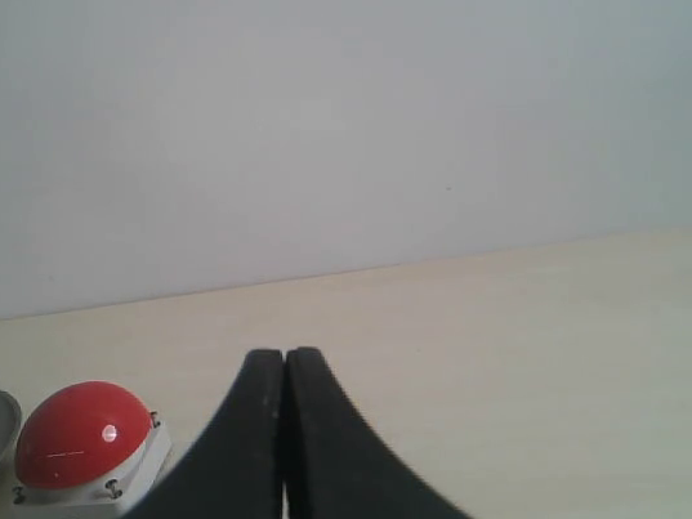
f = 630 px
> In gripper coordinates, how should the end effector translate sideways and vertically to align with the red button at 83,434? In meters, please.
0.123m left, 0.197m down
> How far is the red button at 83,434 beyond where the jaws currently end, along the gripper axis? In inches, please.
9.2in
